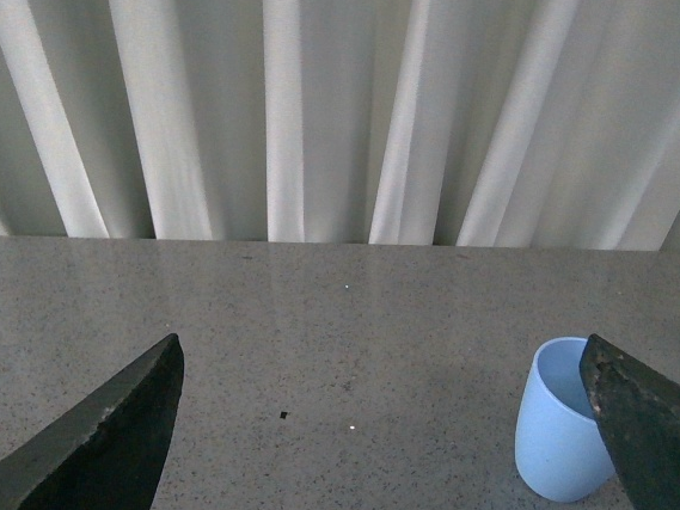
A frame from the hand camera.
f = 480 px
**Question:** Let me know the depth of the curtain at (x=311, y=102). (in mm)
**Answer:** About 522 millimeters from the camera.

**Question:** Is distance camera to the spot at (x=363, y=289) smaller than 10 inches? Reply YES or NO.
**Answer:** NO

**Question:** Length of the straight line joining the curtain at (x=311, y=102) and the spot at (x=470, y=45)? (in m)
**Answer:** Estimated: 0.180 meters.

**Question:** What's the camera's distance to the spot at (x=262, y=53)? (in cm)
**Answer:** Roughly 51.8 centimeters.

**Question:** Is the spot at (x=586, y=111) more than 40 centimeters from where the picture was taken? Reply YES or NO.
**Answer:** YES

